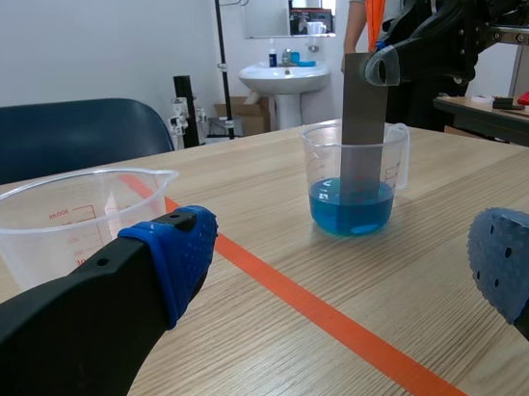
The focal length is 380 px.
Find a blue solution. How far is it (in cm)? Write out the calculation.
Location: (362, 212)
Endpoints: (310, 203), (390, 211)
Size in pixels = √((390 - 310)² + (211 - 203)²) = 80 px
Physical size ≈ 7.4 cm
Distance = focal length · physical size / size in pixels = 380 · 7.4 / 80 = 35.1 cm
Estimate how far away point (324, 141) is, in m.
0.372
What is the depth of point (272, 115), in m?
2.544
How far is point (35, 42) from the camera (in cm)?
172.1
